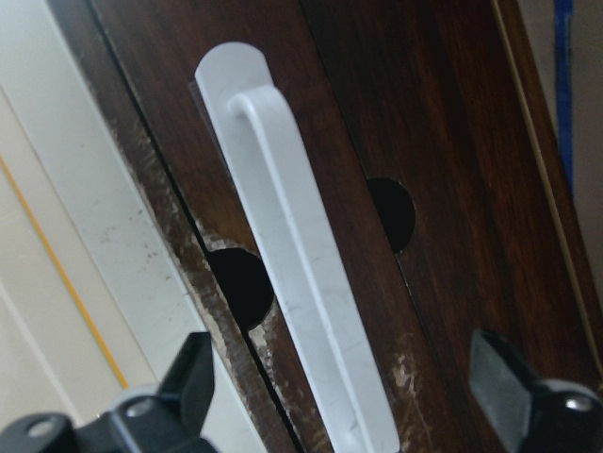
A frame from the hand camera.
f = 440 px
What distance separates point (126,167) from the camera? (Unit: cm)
17.0 centimeters.
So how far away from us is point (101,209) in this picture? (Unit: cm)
17.0 centimeters.
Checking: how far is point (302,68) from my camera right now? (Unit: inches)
7.2 inches.
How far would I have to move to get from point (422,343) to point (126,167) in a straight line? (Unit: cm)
15.6 centimeters.
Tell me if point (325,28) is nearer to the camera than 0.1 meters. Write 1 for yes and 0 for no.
0
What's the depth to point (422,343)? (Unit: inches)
8.5 inches.
